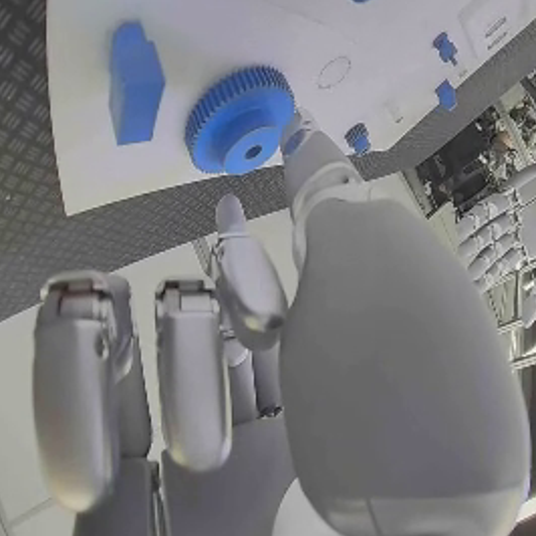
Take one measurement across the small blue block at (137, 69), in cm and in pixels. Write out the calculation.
Actual span: about 3.2 cm
Edge pixels: (137, 21), (137, 142)
Span in the image = 142 - 21 = 121 px
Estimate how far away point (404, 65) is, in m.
0.18
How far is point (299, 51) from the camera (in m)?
0.12
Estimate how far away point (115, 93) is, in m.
0.07
